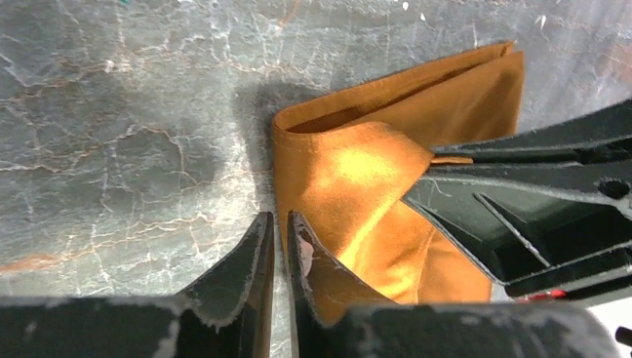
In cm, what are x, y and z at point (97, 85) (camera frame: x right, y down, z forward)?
(-6.2, -2.6, 11.4)

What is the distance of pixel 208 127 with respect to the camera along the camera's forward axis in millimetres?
142

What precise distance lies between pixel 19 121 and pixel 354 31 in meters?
0.12

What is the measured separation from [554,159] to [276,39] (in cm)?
12.0

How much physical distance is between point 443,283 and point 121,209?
0.699 feet

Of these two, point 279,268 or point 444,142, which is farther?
point 444,142

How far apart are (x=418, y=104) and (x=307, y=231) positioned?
10.8cm

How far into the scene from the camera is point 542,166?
16.9 cm

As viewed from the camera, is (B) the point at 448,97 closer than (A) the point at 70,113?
No

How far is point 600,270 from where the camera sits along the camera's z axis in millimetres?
174

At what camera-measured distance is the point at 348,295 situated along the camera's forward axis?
7.9 centimetres

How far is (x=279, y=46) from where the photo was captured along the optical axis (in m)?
0.15

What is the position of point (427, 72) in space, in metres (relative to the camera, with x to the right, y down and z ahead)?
(0.052, -0.051, 0.203)

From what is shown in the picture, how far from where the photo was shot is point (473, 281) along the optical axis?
0.960 feet

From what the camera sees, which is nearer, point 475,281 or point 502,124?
point 502,124

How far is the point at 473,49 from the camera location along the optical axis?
222 mm

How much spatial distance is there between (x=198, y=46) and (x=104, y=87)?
31 mm

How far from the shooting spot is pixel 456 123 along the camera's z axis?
22.9 cm

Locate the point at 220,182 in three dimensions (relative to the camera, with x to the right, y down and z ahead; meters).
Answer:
(-0.036, 0.001, 0.156)

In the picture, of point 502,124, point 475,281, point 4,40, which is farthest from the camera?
point 475,281

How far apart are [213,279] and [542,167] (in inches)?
5.48

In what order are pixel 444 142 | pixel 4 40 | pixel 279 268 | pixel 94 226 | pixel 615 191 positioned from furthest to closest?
pixel 444 142 → pixel 279 268 → pixel 615 191 → pixel 94 226 → pixel 4 40

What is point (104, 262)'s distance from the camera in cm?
13.9
